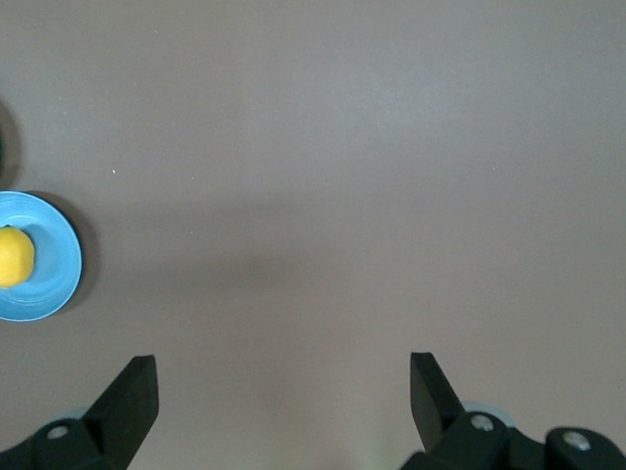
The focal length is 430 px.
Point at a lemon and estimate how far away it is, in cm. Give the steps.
Location: (6, 257)
Edge pixels: (7, 227), (7, 288)
Size in pixels = 288 - 227 = 61 px
Physical size ≈ 8.7 cm
Depth = focal length * physical size / size in pixels = 430 * 8.7 / 61 = 61.3 cm
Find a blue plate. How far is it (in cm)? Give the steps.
Location: (56, 271)
Edge pixels: (18, 192), (18, 321)
Size in pixels = 321 - 192 = 129 px
Physical size ≈ 19.7 cm
Depth = focal length * physical size / size in pixels = 430 * 19.7 / 129 = 65.7 cm
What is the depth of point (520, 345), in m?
0.668
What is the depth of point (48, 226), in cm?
63.3
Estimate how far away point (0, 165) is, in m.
0.635
